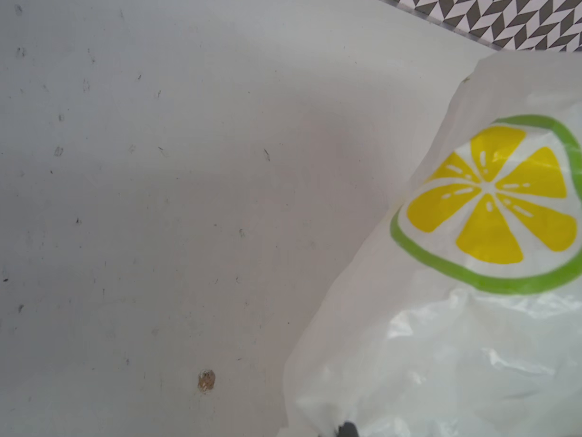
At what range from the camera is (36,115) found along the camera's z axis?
0.214 meters

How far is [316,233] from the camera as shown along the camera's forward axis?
0.851ft

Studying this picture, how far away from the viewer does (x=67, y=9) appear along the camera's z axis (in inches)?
9.70

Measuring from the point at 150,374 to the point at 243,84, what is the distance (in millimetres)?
218

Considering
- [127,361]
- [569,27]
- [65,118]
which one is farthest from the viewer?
[569,27]

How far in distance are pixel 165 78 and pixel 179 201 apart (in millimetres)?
94

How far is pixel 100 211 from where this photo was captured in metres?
0.208

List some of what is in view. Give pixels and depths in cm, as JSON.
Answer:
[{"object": "lemon slice", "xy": [491, 203], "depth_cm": 9.8}]

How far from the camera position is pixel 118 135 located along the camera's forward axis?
0.228 metres

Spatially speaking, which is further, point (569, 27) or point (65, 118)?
point (569, 27)

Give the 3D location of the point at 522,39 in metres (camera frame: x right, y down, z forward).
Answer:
(0.352, -0.254, 0.482)

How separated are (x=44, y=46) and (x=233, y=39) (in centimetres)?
13.6

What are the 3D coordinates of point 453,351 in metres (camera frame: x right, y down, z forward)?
(0.050, 0.038, 0.093)

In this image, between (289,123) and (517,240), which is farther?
(289,123)

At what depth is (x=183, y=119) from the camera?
25.0 centimetres

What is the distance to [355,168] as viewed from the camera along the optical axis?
0.297 m

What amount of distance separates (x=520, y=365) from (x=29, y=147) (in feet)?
0.884

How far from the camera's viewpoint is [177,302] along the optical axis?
206 millimetres
